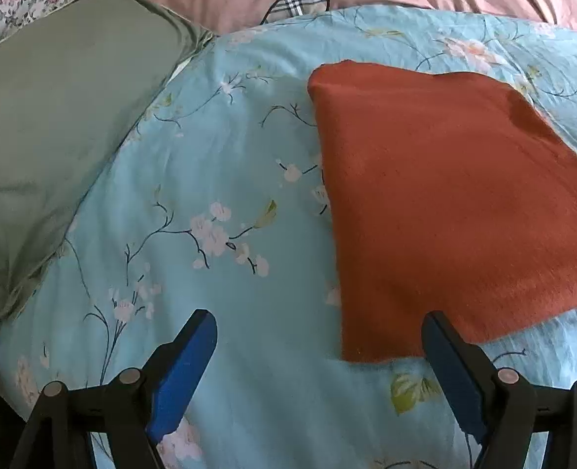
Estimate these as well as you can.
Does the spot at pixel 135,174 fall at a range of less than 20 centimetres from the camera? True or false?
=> False.
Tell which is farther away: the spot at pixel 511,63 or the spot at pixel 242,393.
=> spot at pixel 511,63
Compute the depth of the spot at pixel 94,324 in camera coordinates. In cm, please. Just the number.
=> 24.2
